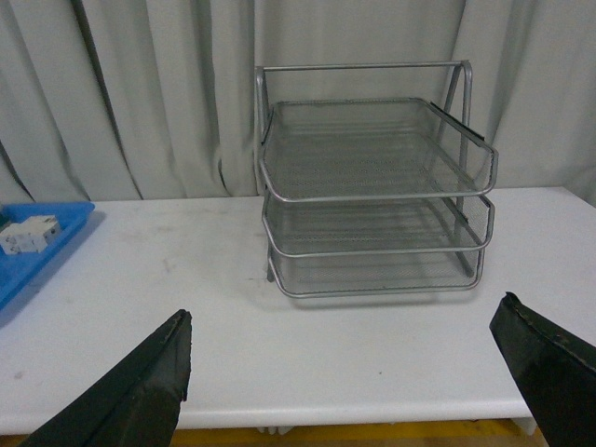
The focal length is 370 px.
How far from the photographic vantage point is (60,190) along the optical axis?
0.73m

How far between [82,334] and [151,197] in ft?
1.16

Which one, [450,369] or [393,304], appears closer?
[450,369]

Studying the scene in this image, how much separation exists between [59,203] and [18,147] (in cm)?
12.4

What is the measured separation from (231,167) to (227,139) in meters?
0.06

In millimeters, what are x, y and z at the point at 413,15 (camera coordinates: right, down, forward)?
(181, -334, 576)

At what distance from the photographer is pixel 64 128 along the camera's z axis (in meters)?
0.65

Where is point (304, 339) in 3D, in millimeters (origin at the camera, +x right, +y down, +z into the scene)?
(7, 131, 436)

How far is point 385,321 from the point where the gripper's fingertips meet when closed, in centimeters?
38.1

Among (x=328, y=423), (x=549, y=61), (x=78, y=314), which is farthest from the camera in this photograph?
(x=549, y=61)

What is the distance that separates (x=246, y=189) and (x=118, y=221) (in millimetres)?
244

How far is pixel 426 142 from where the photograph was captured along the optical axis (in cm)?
65.4

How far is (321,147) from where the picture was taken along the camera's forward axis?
698 mm

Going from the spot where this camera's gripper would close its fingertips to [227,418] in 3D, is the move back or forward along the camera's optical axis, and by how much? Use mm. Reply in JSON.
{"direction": "forward", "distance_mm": 260}

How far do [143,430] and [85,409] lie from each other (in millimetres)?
14

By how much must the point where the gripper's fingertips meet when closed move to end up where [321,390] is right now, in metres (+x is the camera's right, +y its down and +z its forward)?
(0.016, 0.143, 0.276)

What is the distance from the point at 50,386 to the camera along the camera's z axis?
15.40 inches

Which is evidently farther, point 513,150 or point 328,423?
point 513,150

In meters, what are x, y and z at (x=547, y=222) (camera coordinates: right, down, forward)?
(0.432, -0.010, 0.639)

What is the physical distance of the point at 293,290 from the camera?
1.675ft

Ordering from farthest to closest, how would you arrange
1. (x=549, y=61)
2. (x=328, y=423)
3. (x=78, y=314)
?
(x=549, y=61) → (x=78, y=314) → (x=328, y=423)

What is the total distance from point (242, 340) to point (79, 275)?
0.29m

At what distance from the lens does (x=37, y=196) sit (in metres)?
0.74

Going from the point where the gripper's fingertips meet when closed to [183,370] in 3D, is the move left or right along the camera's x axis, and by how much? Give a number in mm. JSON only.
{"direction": "left", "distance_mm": 36}

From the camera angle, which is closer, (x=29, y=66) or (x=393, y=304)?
(x=393, y=304)

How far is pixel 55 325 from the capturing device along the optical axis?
46.7 cm

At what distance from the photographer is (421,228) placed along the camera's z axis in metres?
0.63
